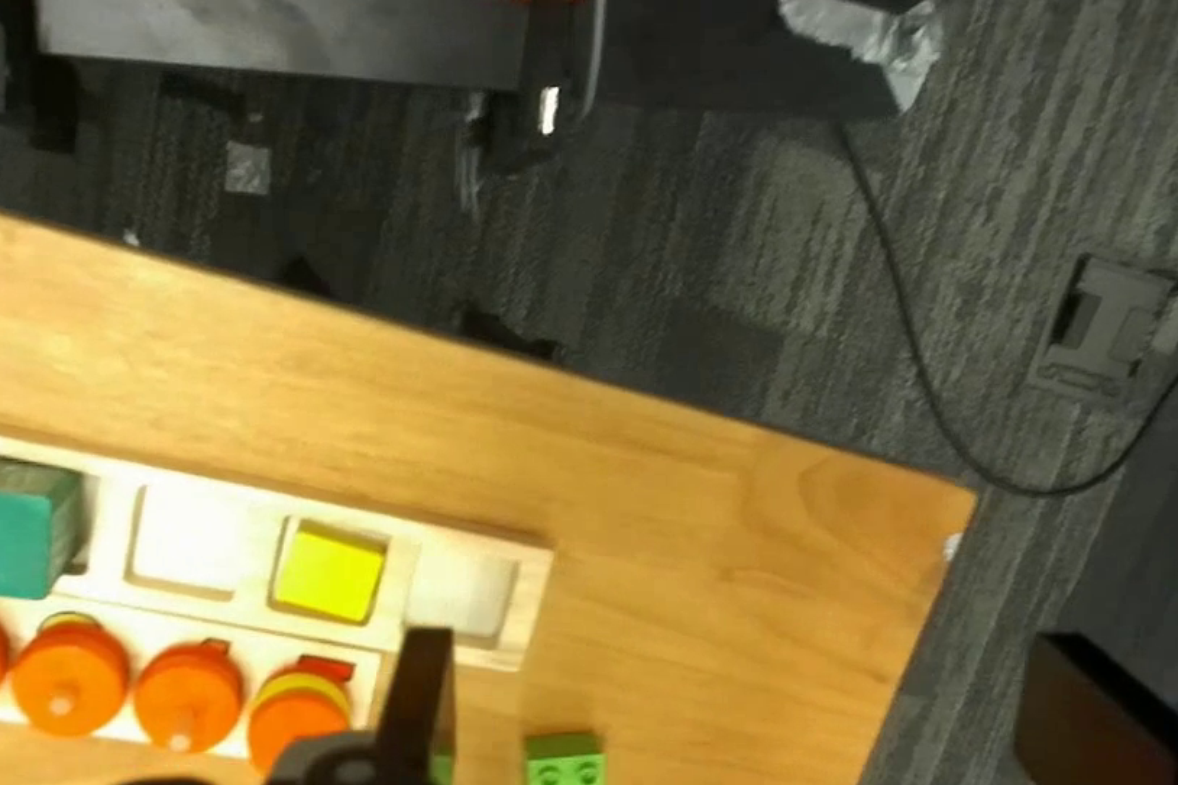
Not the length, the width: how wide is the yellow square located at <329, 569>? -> 3.5 centimetres
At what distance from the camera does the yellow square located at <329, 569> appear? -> 38.4 centimetres
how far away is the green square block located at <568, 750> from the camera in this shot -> 42.6 centimetres
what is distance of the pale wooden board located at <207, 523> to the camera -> 38.0 centimetres
